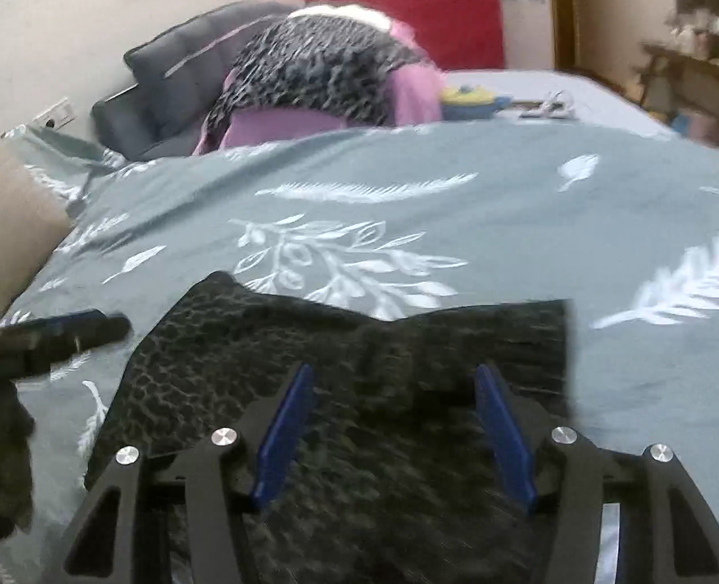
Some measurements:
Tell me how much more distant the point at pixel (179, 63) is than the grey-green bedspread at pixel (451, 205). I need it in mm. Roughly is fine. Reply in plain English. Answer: It's 595 mm deeper.
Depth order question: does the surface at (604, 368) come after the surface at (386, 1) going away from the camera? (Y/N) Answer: N
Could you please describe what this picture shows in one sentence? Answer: A gripper with blue pads on its fingers is held over a dark patterned cloth on a grey-green, leaf-printed cover, with a grey sofa and a heap of pink and patterned fabric in the background.
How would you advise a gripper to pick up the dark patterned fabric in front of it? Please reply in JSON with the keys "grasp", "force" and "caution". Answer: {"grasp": "pinch a raised fold or an edge between the two fingers", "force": "gentle but firm", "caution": "lift slowly and avoid catching the cover underneath"}
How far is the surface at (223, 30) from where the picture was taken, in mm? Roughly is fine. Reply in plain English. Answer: It's 1190 mm away.
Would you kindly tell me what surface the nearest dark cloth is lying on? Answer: It is lying on a grey-green cover printed with white leaves and feathery sprigs.
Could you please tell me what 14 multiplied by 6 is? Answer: Eighty-four (84)
